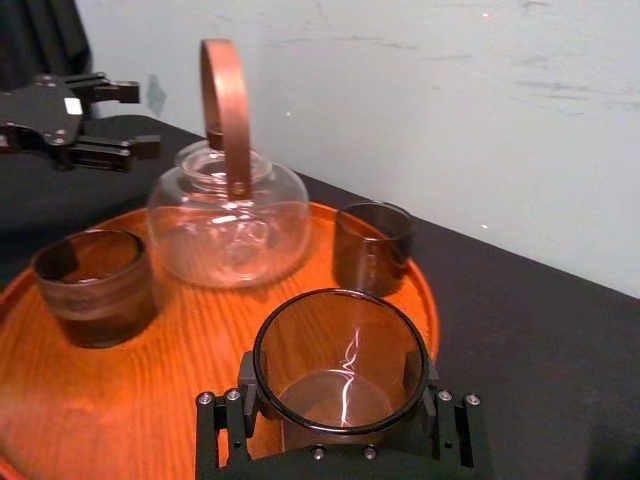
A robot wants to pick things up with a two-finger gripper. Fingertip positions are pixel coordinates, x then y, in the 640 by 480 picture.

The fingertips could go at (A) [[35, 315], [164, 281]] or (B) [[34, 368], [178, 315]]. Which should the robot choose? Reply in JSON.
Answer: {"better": "A", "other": "misses"}

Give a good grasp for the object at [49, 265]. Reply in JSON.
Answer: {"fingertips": [[27, 308], [164, 268]]}

